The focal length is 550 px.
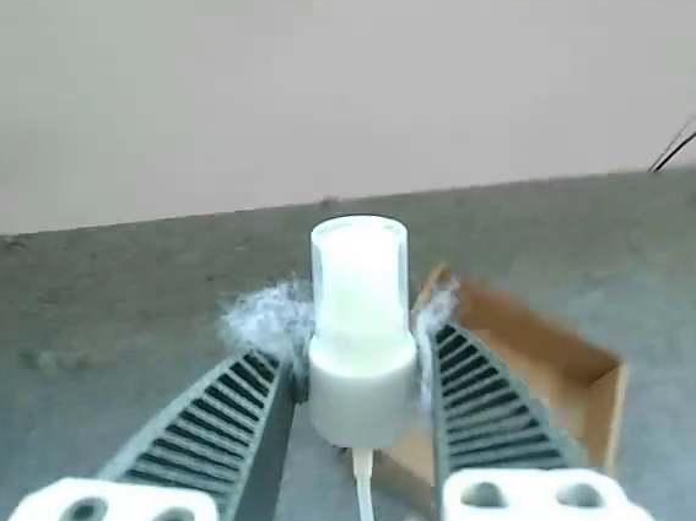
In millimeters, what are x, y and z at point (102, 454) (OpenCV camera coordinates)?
(-152, 120, 343)

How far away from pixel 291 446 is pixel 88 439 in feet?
0.417

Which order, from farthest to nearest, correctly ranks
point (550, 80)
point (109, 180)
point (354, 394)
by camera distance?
point (550, 80) > point (109, 180) > point (354, 394)

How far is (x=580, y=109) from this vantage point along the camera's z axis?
0.541 metres

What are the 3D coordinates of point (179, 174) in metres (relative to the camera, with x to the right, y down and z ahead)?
(-0.136, -0.069, 0.443)

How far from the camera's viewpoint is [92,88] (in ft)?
1.196

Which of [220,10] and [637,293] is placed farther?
[637,293]

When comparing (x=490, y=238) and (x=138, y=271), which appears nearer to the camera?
(x=138, y=271)

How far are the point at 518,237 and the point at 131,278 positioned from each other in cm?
34.7

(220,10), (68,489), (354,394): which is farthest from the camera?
(220,10)

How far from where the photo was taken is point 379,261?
0.107 m

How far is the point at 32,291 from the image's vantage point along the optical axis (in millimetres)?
406

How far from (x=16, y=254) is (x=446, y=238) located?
35.8cm

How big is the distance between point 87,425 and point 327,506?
16.0 centimetres

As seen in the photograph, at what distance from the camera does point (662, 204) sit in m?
0.598

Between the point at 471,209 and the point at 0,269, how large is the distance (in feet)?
1.340

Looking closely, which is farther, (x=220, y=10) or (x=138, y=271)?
(x=138, y=271)

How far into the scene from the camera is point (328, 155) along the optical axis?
1.574ft

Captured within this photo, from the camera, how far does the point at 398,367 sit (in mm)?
115

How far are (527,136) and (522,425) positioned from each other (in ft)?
1.639

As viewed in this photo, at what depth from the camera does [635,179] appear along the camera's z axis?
24.24 inches

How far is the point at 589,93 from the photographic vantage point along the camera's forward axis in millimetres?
528

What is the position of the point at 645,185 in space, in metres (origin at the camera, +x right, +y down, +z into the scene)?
(0.323, -0.082, 0.613)
